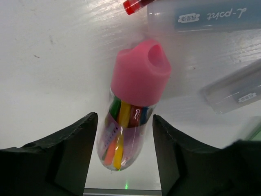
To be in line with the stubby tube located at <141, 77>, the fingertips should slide 14 millimeters right.
